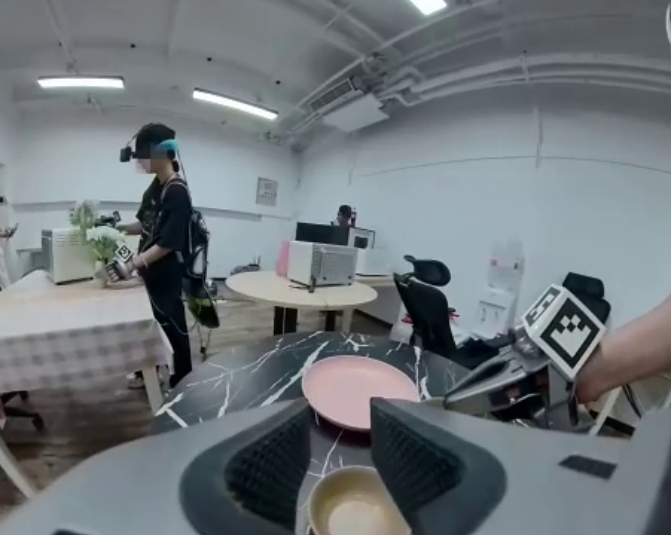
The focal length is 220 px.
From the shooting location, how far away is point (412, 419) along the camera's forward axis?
67mm

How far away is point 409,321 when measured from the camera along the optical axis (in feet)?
5.743

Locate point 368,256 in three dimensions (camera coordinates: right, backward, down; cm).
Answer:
(31.1, -213.4, -10.9)

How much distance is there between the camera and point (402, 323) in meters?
1.822

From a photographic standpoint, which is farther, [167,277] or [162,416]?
[167,277]

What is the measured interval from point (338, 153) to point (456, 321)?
3.293 meters

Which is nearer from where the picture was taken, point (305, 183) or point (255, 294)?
point (255, 294)

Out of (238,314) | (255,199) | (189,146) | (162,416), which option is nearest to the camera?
(162,416)

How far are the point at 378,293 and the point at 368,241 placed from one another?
0.840 meters

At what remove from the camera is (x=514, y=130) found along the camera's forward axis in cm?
171.6

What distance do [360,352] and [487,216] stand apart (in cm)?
205.7

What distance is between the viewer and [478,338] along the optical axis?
171.7 cm

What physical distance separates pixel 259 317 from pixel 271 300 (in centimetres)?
187.7

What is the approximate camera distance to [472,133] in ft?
6.748

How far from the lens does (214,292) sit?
10.895 feet

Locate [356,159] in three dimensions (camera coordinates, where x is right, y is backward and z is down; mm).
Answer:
(326, -3451, -1727)

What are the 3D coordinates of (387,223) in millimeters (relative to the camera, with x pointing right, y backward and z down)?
(679, -2906, -583)

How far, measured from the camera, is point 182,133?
3.317 metres

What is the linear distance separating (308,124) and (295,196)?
1650 millimetres

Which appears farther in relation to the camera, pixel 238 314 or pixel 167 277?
pixel 238 314

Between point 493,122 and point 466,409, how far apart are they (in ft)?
9.194

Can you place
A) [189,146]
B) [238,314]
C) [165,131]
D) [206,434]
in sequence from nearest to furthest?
[206,434] → [165,131] → [238,314] → [189,146]

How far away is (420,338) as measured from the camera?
1291 mm
